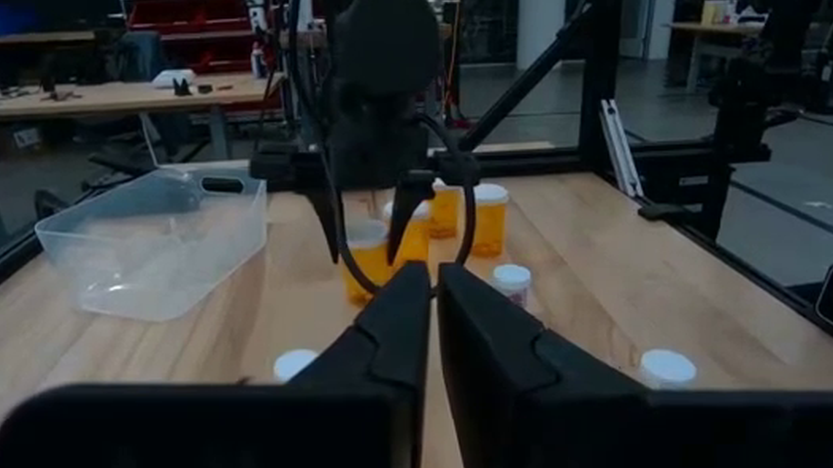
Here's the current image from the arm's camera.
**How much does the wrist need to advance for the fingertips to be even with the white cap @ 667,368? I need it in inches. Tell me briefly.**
Along the gripper's pointing direction, the white cap @ 667,368 lies ahead of the fingertips by 5.1in.

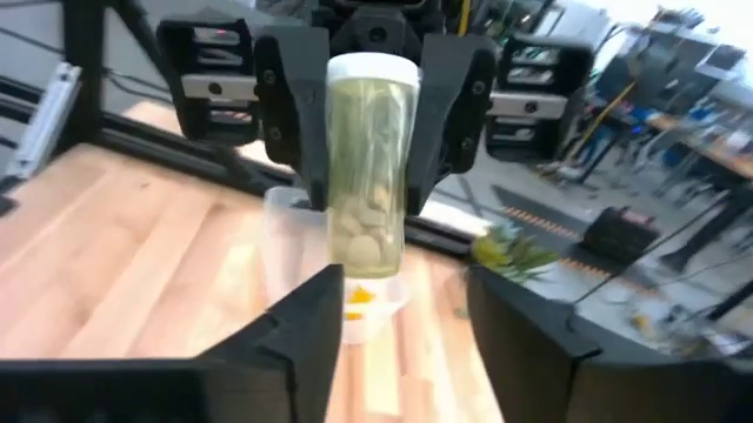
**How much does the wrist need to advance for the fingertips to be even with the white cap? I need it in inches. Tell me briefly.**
Along the gripper's pointing direction, the white cap lies ahead of the fingertips by 0.6in.

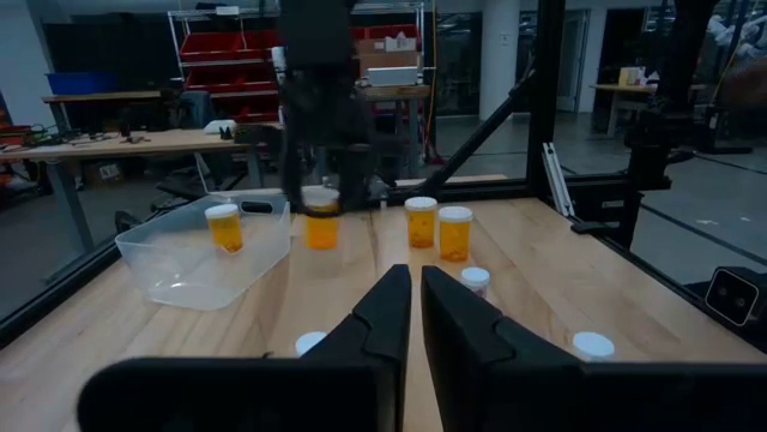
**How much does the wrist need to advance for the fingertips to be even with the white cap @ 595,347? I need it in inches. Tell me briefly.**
Along the gripper's pointing direction, the white cap @ 595,347 lies ahead of the fingertips by 5.1in.

